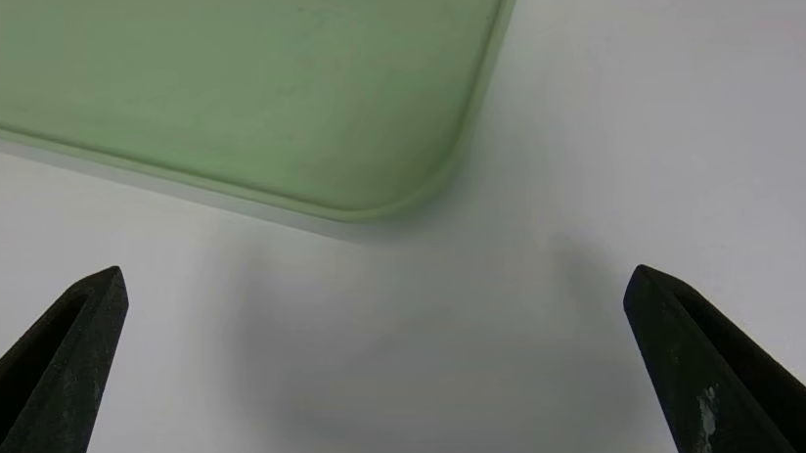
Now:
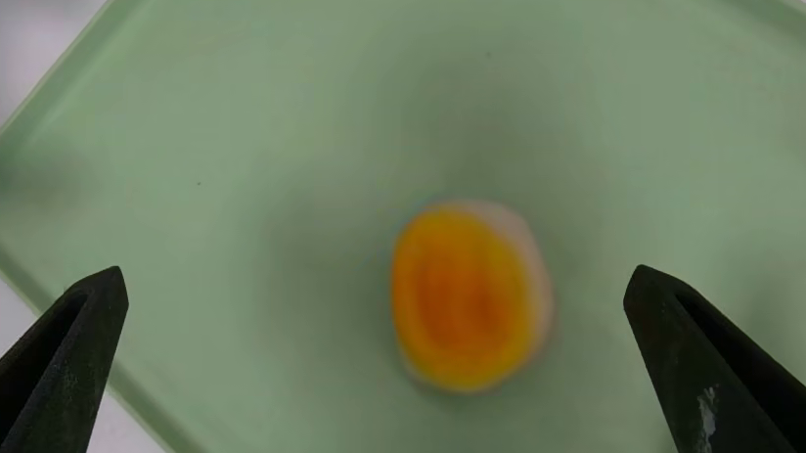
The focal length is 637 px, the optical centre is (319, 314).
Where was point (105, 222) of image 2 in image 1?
out of view
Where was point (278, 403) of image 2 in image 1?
[11, 48]
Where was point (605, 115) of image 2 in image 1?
out of view
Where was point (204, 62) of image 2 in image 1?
out of view
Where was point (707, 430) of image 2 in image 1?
on the gripper
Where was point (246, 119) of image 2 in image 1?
out of view
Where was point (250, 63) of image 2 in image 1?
out of view
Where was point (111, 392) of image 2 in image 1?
out of view
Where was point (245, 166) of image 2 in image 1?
out of view
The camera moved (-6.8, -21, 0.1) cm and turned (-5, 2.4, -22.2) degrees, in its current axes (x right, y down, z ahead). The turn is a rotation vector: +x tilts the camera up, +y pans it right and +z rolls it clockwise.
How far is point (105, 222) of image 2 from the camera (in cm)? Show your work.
Match in image 1: out of view, so can't triangulate
Depth by eye ≈ 27.7 cm
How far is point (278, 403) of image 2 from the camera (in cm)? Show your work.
Match in image 1: (11, 48)
Lens distortion: small
Without the rotation = (11, 48) rotated by (5, -2.4, 22.2) degrees = (106, -135)
Parallax in y = -135 − 403 = -538 px
Pixels from centre = -135 − 314 = -449 px
Depth = (focal length × move down − pixels from centre × move ahead) ÷ parallax = (637 × (-21) − (-449) × 0.1) ÷ (-538) = (-13377 − (-44.9)) ÷ (-538) = -13332.1 ÷ (-538) = 24.8 cm
